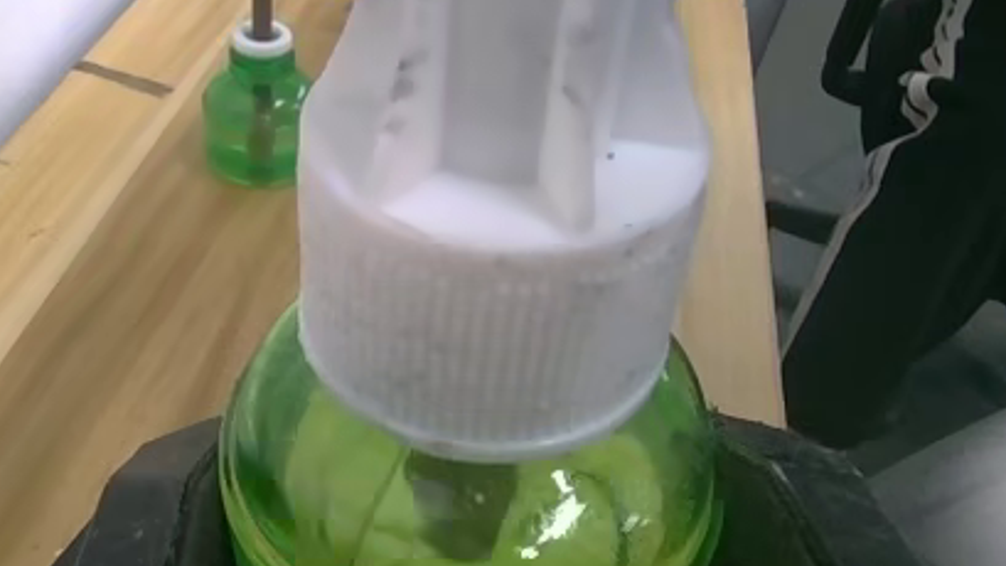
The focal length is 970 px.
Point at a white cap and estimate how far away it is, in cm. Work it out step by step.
Pixel: (503, 171)
Endpoints: (306, 116), (697, 116)
Size in the image = 697 - 306 = 391 px
Real size ≈ 2.4 cm
Depth = focal length · real size / size in the image = 970 · 2.4 / 391 = 6.0 cm
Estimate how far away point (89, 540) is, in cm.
7.2
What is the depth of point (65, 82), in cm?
39.2
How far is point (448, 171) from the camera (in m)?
0.057
